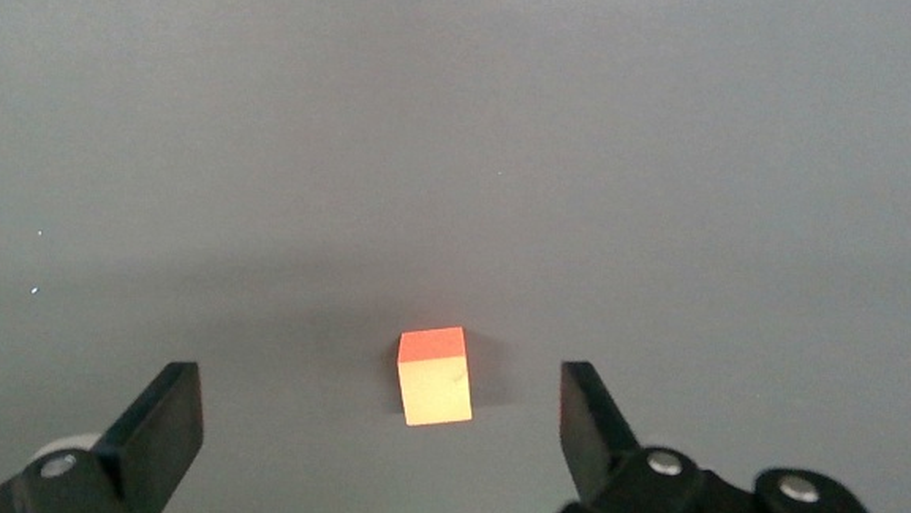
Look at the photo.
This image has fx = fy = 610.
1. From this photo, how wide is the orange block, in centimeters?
About 5.9 centimetres
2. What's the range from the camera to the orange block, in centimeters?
About 55.0 centimetres
